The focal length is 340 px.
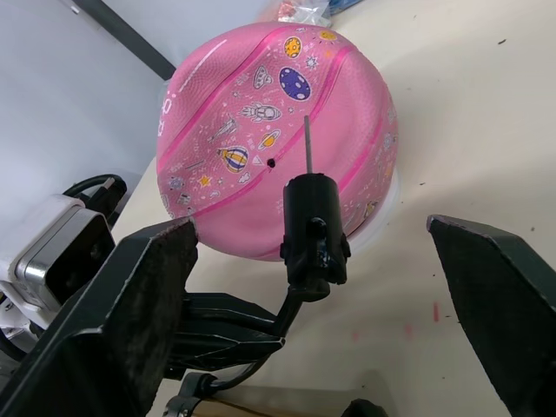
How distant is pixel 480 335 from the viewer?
7.7 centimetres

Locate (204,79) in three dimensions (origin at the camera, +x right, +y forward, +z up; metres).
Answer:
(-0.050, 0.227, 0.085)

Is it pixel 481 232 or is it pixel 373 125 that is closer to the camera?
pixel 481 232

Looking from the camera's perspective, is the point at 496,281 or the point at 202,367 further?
the point at 202,367

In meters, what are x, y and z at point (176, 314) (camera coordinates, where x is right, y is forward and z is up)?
(-0.026, 0.085, -0.028)

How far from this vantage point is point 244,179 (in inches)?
9.15

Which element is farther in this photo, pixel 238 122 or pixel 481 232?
pixel 238 122

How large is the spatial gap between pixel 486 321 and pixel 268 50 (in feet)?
0.602

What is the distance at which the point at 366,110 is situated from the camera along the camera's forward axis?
18.0 cm

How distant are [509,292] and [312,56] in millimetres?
159

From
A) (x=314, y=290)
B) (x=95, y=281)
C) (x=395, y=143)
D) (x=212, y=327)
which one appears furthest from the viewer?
(x=395, y=143)

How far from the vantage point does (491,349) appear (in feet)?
0.242

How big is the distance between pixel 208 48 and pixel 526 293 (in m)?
0.218

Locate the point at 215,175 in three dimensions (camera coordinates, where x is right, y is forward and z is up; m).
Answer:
(-0.045, 0.239, 0.021)

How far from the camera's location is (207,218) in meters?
0.233

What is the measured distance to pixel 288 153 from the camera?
22.0 centimetres

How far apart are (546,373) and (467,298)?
0.024m

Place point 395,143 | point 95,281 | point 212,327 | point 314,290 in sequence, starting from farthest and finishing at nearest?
point 395,143 → point 212,327 → point 314,290 → point 95,281

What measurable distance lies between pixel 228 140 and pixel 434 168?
5.71 inches

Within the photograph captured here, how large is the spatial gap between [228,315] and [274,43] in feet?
0.503

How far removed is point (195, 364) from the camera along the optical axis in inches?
6.26

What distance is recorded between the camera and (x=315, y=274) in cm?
10.3

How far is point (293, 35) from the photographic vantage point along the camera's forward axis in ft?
0.625
